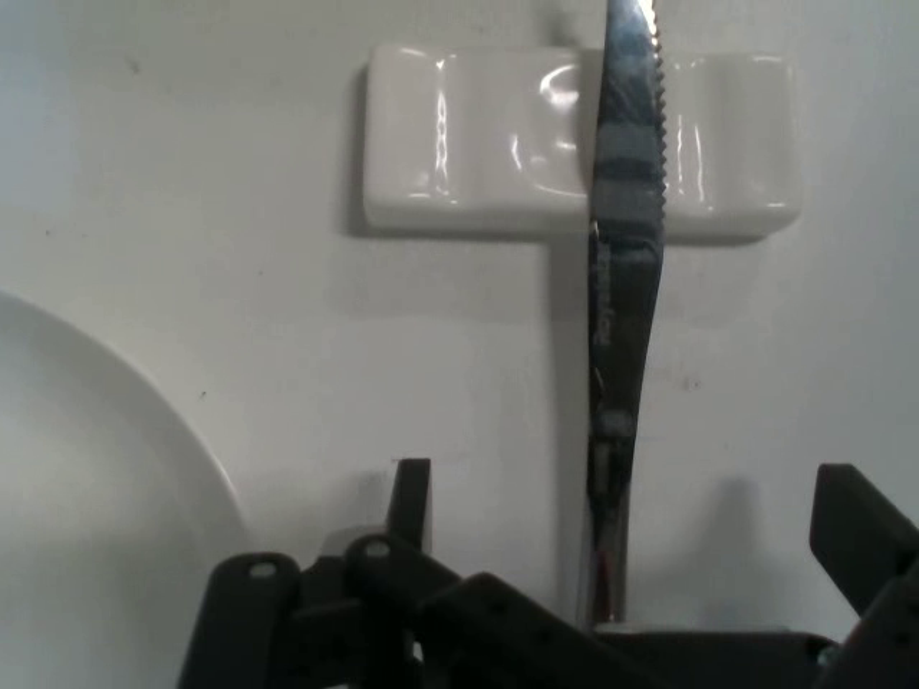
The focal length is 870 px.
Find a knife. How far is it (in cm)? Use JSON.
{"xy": [626, 194], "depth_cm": 20.2}
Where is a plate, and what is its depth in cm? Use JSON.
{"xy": [119, 516], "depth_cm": 20.4}
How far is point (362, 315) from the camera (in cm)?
21.7
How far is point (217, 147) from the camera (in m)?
0.217
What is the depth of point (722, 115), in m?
0.206
